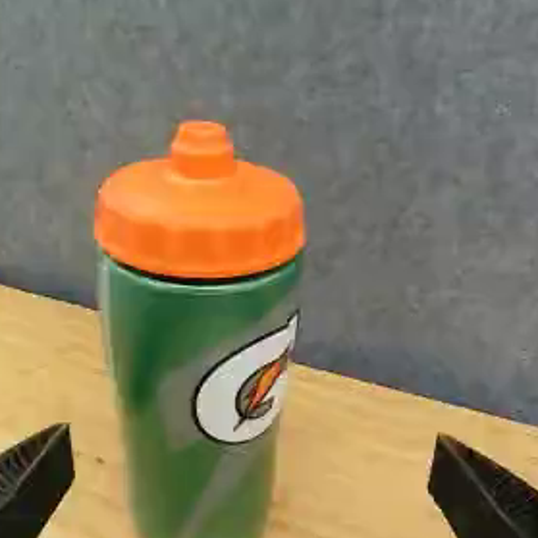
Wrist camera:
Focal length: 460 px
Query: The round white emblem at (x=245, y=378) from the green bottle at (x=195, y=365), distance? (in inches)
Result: 0.8 in.
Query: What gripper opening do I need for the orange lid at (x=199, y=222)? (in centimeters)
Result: 6.5 cm.
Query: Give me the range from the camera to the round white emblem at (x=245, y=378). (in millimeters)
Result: 164 mm.
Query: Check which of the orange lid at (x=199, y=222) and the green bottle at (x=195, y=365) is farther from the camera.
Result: The green bottle.
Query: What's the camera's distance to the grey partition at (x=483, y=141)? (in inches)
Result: 11.3 in.
